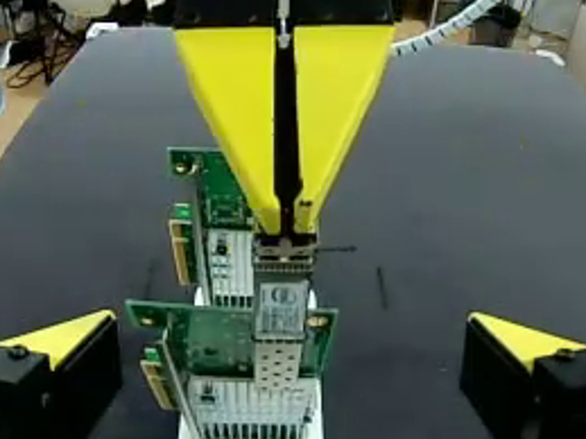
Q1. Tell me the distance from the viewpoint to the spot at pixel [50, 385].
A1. 0.074 m

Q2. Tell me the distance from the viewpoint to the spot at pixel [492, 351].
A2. 0.092 m

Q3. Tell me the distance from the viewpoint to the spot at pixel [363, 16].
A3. 0.103 m

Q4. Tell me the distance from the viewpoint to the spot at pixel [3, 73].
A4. 1.926 m

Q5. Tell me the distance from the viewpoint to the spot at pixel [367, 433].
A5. 0.261 m

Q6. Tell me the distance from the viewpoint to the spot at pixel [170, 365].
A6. 0.167 m

